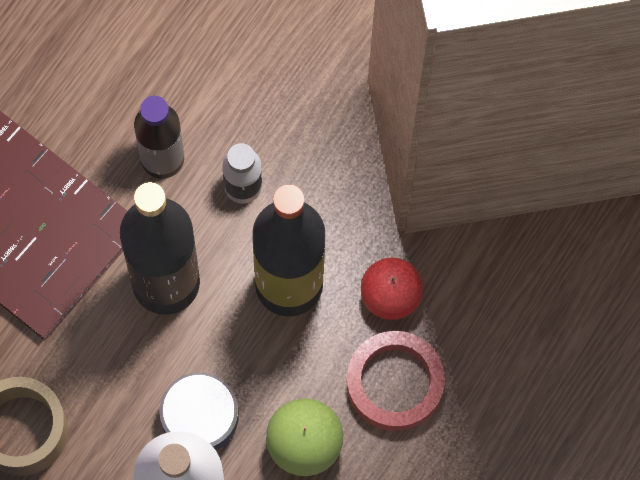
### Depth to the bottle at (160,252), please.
The bottle at (160,252) sits about 2.30 m away.

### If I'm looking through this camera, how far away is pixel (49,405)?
The camera is 2.41 m from pixel (49,405).

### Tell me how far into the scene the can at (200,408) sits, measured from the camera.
About 2.42 m.

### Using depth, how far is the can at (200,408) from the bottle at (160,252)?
I get 0.21 m.

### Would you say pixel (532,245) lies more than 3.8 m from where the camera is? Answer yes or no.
No.

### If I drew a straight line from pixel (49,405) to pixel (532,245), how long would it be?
Estimated: 0.57 m.

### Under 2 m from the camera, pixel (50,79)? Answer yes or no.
No.

